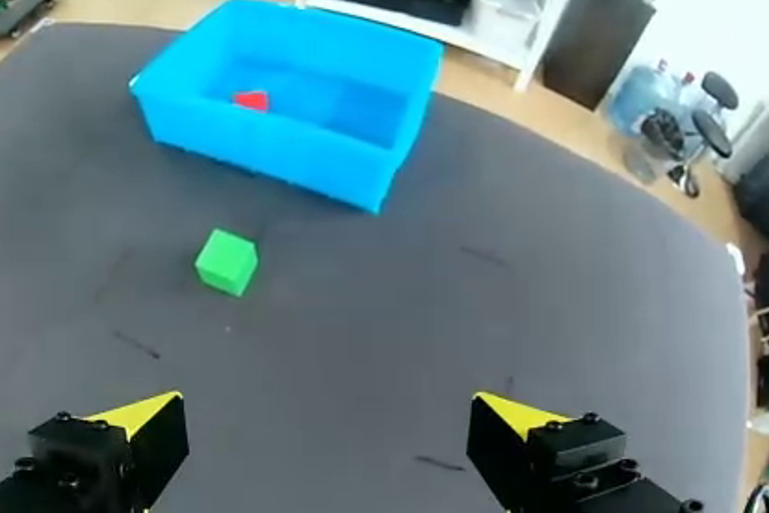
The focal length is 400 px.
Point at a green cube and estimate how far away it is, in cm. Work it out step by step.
Position in the image: (227, 263)
Opposite edges: (217, 286), (237, 236)
Apparent span = sqrt((237 - 217)^2 + (286 - 236)^2) = 54 px
Actual span ≈ 3.6 cm
Depth = focal length * actual span / apparent span = 400 * 3.6 / 54 = 26.7 cm
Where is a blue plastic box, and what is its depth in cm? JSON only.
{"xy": [348, 82], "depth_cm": 37.6}
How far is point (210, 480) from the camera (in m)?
0.211
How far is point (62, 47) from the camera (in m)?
0.402
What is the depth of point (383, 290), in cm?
28.2
